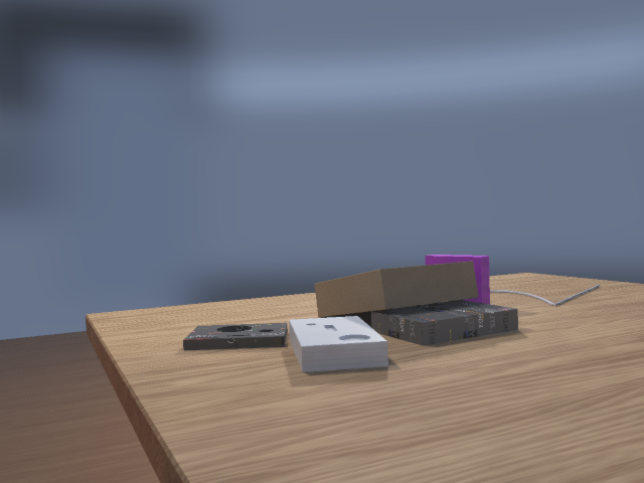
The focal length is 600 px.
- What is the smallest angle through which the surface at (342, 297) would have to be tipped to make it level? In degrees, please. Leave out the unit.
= 90
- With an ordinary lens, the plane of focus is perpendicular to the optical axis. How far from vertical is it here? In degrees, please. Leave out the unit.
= 3
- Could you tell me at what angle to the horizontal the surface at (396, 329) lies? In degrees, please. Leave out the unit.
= 90
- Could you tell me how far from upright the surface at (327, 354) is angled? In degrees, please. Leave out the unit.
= 0
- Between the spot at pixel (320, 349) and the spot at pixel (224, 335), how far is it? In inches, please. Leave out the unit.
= 5.7
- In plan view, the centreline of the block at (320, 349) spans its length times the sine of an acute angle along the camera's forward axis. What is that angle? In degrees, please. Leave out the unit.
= 82
